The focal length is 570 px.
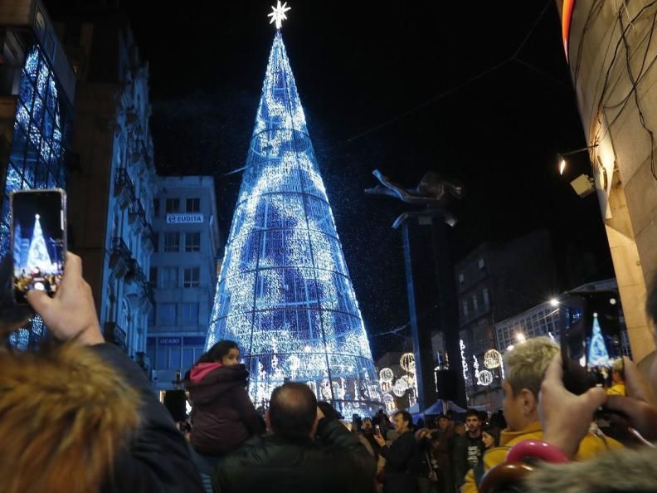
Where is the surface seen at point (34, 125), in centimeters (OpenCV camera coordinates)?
(-998, -409, 1959)

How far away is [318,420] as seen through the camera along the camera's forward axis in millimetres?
3874

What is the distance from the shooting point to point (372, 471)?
3.47 meters

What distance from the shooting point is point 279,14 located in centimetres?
1945

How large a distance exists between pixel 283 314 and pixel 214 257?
3834 centimetres

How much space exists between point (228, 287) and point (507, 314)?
40.5 meters

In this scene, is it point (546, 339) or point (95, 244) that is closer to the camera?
point (546, 339)

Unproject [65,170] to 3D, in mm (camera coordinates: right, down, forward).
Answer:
(-10649, -3078, 23410)

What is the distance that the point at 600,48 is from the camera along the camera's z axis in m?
8.70

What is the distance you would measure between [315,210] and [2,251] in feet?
28.6

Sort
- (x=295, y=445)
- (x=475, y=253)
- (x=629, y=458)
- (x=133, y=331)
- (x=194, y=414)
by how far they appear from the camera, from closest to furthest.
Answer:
(x=629, y=458) → (x=295, y=445) → (x=194, y=414) → (x=133, y=331) → (x=475, y=253)

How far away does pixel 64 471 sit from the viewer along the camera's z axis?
956mm

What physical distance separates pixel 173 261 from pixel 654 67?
4229cm

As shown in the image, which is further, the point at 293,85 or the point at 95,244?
the point at 95,244

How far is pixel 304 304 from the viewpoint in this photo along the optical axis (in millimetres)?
15288

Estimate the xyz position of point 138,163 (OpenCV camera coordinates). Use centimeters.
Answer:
(-1119, -490, 3386)

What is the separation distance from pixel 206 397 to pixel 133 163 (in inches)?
1202

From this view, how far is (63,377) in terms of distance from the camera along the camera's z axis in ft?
3.40

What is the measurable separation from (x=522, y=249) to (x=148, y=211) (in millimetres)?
31951

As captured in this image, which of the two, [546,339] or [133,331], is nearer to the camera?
[546,339]

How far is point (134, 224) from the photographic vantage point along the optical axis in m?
33.3

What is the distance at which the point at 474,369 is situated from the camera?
173ft

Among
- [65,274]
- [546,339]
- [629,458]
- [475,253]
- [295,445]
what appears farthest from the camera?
[475,253]
